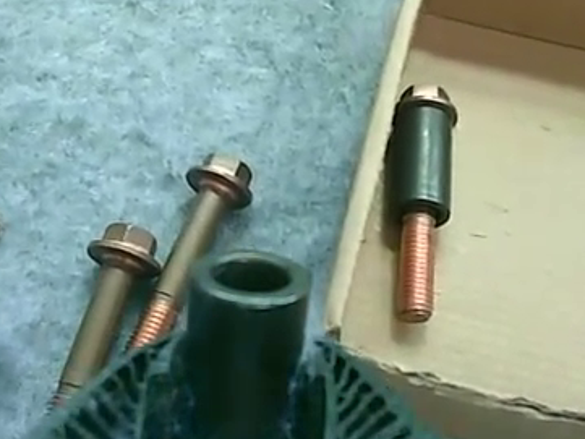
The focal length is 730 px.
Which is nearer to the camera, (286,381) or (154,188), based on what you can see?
(286,381)

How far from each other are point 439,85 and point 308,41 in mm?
49

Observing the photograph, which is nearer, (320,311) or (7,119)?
(320,311)

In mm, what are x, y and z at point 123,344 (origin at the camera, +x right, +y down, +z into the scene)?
(-46, 34, 200)

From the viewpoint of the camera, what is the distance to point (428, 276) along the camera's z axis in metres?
0.206

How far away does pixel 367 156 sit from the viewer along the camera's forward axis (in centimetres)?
17.3

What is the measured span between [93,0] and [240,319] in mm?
194

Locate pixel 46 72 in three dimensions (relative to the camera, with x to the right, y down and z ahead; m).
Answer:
(-0.082, -0.049, 0.243)

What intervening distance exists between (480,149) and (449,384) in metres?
0.110

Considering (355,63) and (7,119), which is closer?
(7,119)

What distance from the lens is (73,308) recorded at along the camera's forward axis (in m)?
0.204

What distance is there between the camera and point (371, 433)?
98 millimetres

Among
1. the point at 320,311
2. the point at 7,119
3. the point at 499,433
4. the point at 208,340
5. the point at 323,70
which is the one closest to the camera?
the point at 208,340

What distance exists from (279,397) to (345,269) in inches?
2.09

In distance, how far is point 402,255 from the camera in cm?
21.0

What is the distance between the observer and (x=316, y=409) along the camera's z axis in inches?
4.33

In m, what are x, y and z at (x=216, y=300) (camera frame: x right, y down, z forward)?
(-0.011, 0.011, 0.103)

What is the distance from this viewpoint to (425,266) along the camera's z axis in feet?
0.679

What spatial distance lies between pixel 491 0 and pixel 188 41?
0.107m

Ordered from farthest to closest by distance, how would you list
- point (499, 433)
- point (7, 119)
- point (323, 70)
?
point (323, 70), point (7, 119), point (499, 433)

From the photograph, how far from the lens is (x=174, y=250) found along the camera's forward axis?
20.6 centimetres

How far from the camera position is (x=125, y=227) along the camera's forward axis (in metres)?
0.201

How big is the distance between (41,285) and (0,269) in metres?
0.013
